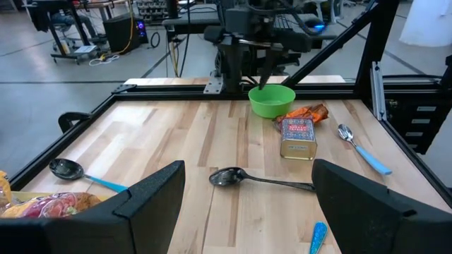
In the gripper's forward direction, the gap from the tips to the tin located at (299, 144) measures 29.6cm.
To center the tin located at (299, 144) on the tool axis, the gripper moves 12.2cm to the right and 11.9cm down.
